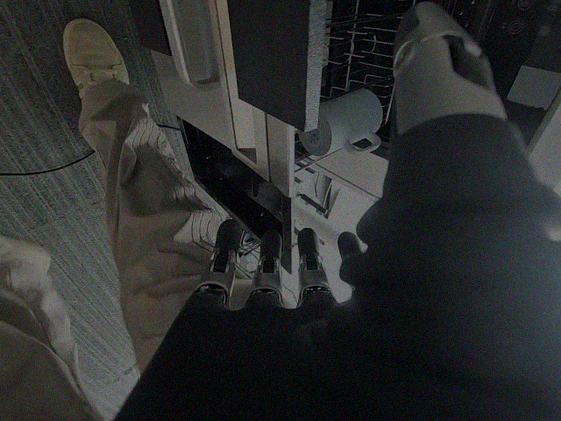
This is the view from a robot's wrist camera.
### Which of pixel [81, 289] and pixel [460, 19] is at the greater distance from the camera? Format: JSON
{"result": "pixel [81, 289]"}

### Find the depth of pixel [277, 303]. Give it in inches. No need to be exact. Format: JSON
{"result_in": 5}

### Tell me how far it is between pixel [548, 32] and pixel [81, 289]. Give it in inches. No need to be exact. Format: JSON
{"result_in": 44}

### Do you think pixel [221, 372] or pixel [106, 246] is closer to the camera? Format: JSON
{"result": "pixel [221, 372]"}

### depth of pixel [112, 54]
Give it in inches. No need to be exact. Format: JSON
{"result_in": 23}

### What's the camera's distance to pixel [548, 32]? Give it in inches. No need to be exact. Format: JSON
{"result_in": 11}

